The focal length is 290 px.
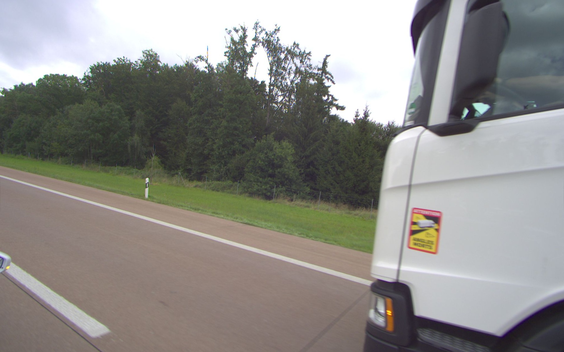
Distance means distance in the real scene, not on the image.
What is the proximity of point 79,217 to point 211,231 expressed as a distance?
11.0ft

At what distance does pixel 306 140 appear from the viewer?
148ft

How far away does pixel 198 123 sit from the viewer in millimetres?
51794

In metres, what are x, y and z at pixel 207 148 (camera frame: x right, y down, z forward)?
(-13.94, -6.25, 53.19)

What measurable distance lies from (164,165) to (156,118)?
45.7 ft

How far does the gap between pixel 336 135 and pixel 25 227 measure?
39.1m

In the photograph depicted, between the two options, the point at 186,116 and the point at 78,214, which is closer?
the point at 78,214

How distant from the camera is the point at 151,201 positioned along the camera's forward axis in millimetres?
13247

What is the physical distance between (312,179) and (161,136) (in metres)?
37.6

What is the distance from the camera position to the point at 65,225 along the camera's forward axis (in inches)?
250

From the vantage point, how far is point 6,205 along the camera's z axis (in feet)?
25.4

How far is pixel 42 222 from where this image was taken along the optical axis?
20.9 feet

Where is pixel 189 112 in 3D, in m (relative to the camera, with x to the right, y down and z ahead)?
(-20.72, -15.23, 63.82)

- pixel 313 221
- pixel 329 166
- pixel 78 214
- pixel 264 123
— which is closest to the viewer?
pixel 78 214

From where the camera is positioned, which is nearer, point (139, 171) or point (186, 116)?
point (139, 171)

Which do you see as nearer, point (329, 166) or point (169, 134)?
point (329, 166)

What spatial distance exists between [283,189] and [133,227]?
95.1 feet

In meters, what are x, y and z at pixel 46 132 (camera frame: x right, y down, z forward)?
(-50.37, -10.58, 61.69)

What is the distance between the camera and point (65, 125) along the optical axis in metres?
60.0

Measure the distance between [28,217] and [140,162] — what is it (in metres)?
59.4

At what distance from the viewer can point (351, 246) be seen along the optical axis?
8745mm

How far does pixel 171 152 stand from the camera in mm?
62875

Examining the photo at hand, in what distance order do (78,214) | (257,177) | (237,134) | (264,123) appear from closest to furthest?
1. (78,214)
2. (257,177)
3. (237,134)
4. (264,123)
